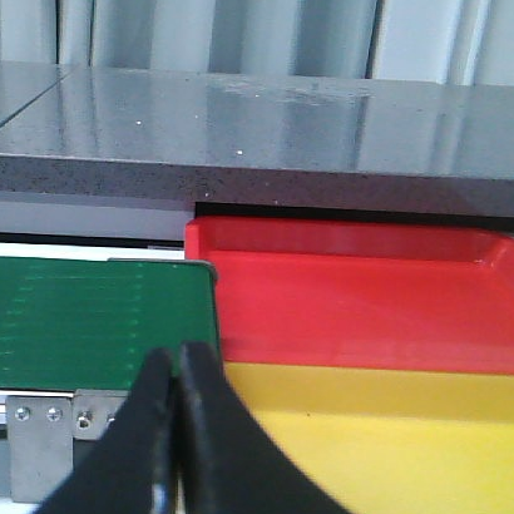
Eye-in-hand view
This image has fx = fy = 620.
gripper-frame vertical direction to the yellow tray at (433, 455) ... down
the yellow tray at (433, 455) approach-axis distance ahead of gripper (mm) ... 200
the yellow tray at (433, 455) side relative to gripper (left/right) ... right
